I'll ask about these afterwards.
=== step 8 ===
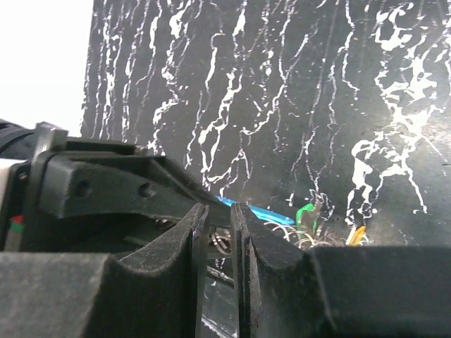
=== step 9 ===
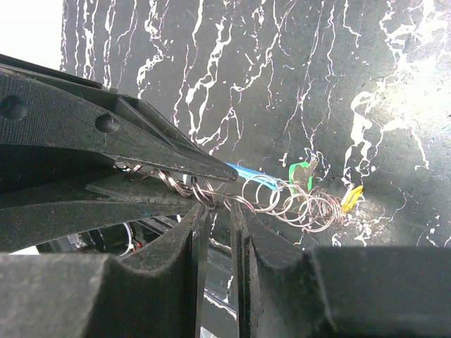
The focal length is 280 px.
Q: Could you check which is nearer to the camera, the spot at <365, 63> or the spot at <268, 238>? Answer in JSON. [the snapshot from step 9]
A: {"estimate": "spot at <268, 238>"}
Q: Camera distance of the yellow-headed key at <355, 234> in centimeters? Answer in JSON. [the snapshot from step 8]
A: {"estimate_cm": 29.4}
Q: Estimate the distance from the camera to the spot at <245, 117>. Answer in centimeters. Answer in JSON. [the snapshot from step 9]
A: {"estimate_cm": 33.7}
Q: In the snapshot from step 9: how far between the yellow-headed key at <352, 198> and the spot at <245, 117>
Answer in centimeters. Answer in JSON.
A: {"estimate_cm": 15.0}
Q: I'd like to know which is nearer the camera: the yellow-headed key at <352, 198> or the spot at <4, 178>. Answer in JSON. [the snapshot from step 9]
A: {"estimate": "spot at <4, 178>"}
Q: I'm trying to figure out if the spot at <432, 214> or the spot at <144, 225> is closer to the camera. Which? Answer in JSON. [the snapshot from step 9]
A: {"estimate": "spot at <432, 214>"}
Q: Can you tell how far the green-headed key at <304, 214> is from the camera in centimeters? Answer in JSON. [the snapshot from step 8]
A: {"estimate_cm": 32.5}
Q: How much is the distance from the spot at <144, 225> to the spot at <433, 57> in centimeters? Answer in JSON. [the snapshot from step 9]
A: {"estimate_cm": 41.4}
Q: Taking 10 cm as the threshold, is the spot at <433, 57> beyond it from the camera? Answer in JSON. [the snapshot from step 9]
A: {"estimate": true}
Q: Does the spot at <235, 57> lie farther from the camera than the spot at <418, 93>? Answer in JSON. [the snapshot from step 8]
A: {"estimate": true}
